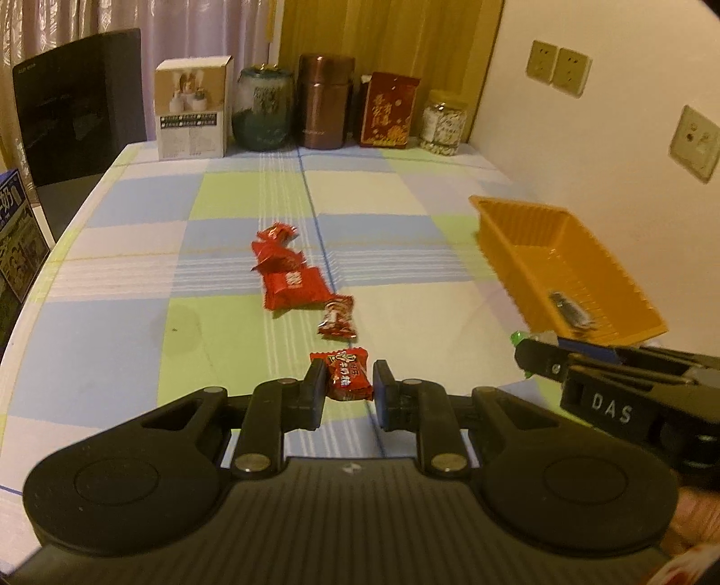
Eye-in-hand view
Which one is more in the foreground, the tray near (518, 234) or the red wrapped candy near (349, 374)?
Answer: the red wrapped candy
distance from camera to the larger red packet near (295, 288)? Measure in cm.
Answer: 32.4 cm
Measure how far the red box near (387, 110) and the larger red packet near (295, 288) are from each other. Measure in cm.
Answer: 48.3 cm
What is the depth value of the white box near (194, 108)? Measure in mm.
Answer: 489 mm
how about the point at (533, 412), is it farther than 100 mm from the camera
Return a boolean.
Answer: false
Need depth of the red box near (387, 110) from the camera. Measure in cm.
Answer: 62.1 cm
